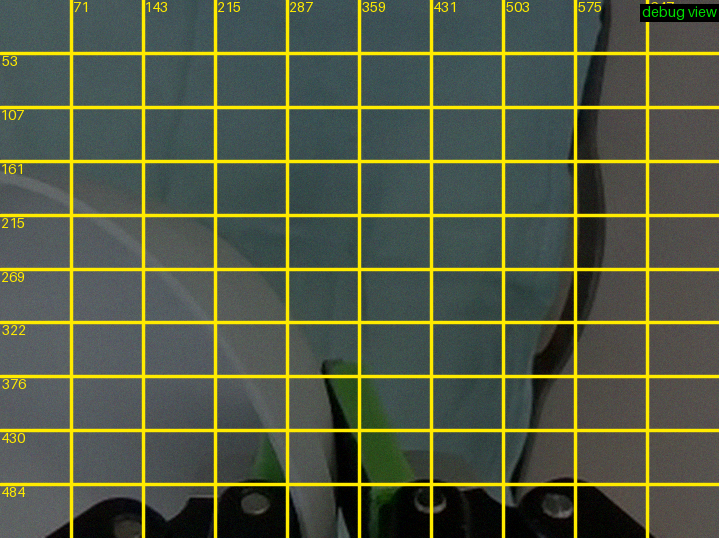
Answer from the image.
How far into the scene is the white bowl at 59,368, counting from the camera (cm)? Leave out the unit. 17.1
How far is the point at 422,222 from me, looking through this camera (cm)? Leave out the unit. 37.7
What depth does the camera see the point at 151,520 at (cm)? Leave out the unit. 10.4
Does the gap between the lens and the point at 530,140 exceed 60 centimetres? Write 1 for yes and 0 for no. 0
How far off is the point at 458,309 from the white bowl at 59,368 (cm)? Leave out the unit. 23.3
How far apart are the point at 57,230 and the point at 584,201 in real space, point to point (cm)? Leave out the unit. 24.5
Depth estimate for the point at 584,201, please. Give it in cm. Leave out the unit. 34.3
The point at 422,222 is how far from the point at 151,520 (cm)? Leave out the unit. 28.4
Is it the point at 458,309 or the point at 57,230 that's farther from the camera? point at 458,309
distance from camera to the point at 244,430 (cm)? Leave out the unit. 16.4
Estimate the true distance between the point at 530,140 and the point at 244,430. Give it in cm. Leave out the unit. 24.1
